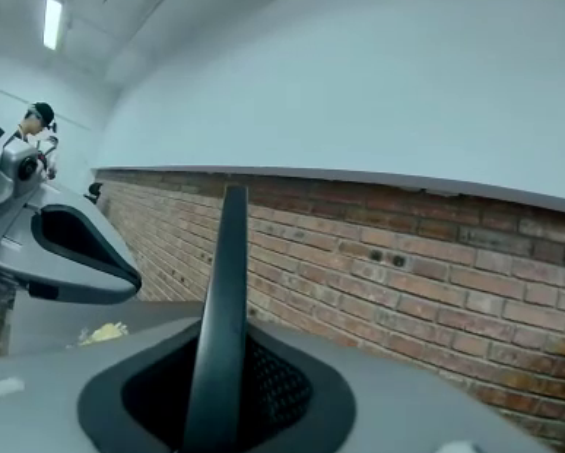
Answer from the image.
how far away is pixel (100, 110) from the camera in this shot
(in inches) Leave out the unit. 106.5
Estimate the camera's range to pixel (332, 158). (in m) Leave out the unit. 0.713
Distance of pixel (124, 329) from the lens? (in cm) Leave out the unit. 43.8
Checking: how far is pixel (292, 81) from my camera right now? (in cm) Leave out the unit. 86.2
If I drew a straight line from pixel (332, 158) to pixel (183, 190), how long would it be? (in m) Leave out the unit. 1.023
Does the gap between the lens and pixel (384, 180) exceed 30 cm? Yes
